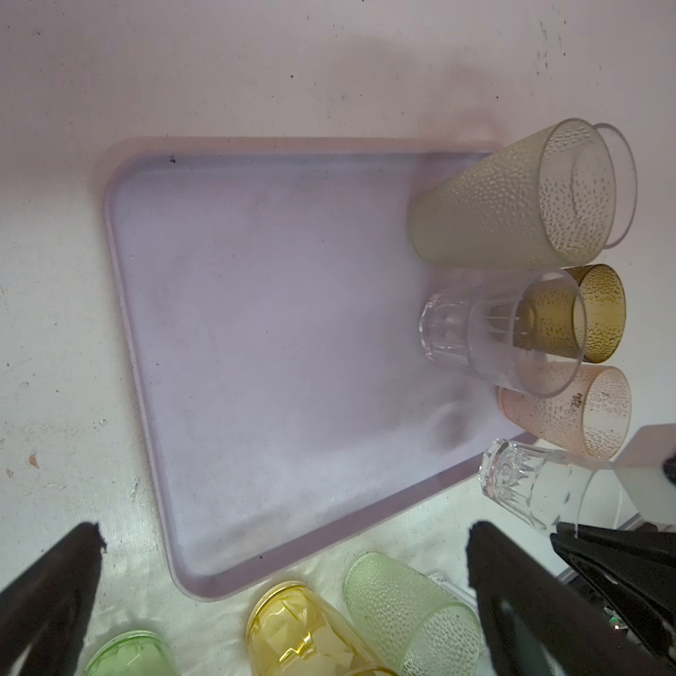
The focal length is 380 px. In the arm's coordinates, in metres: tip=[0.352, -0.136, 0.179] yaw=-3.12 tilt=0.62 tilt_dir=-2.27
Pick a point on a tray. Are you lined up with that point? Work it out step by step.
Tray: pixel (308, 426)
Spot straight below the gripper: (173, 414)
Error right in the image ≈ 0.098 m
Error up in the image ≈ -0.018 m
Image right, in the arm's axes = (cos(yaw), sin(yaw)) = (cos(-3.12), sin(-3.12)) = (-1.000, -0.022)
Image up, in the arm's axes = (-sin(yaw), cos(yaw)) = (0.022, -1.000)
Move = error right · image right + error up · image up = 0.098 · (-1.000, -0.022) + (-0.018) · (0.022, -1.000) = (-0.098, 0.016) m
New position = tip + move = (0.352, -0.136) + (-0.098, 0.016) = (0.254, -0.120) m
Distance to move = √((-0.098)² + 0.016²) = 0.099 m
Lined up (within 0.02 m)? 0.099 ≥ 0.02, so no
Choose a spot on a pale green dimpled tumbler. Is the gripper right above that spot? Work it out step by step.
Pale green dimpled tumbler: pixel (410, 618)
Spot straight below the gripper: (173, 414)
Error right in the image ≈ 0.138 m
Error up in the image ≈ -0.127 m
Image right, in the arm's axes = (cos(yaw), sin(yaw)) = (cos(-3.12), sin(-3.12)) = (-1.000, -0.022)
Image up, in the arm's axes = (-sin(yaw), cos(yaw)) = (0.022, -1.000)
Move = error right · image right + error up · image up = 0.138 · (-1.000, -0.022) + (-0.127) · (0.022, -1.000) = (-0.141, 0.124) m
New position = tip + move = (0.352, -0.136) + (-0.141, 0.124) = (0.211, -0.012) m
Distance to move = √((-0.141)² + 0.124²) = 0.188 m
Lined up (within 0.02 m)? 0.188 ≥ 0.02, so no
